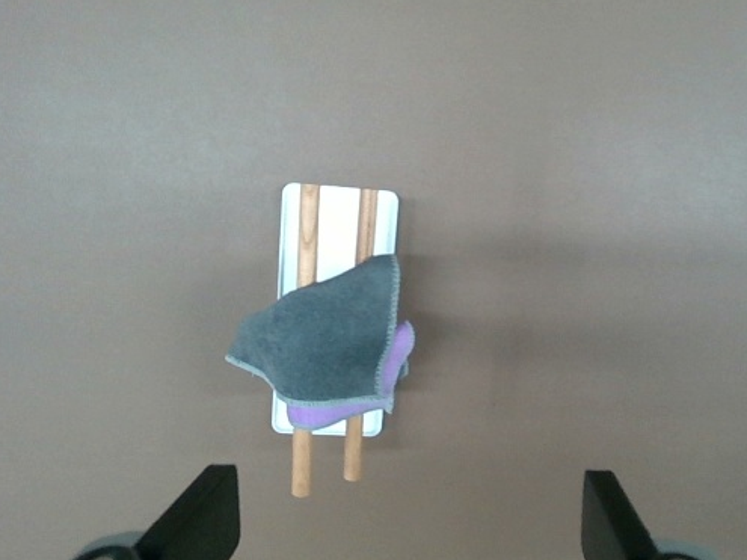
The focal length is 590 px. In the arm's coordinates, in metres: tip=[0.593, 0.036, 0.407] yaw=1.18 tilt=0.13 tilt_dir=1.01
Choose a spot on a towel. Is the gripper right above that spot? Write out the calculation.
Towel: at (325, 341)
Where the gripper would land: (390, 323)
Error right in the picture ≈ -0.049 m
Error up in the picture ≈ -0.010 m
Picture right, in the arm's axes = (cos(yaw), sin(yaw)) = (cos(1.18), sin(1.18)) = (0.381, 0.925)
Picture up, in the arm's axes = (-sin(yaw), cos(yaw)) = (-0.925, 0.381)
Move = error right · picture right + error up · picture up = -0.049 · (0.381, 0.925) + (-0.010) · (-0.925, 0.381) = (-0.009, -0.049) m
Goal = tip + move = (0.593, 0.036) + (-0.009, -0.049) = (0.584, -0.013) m
Length of the move = √((-0.009)² + (-0.049)²) = 0.050 m
Lined up (within 0.02 m)? 0.050 ≥ 0.02, so no
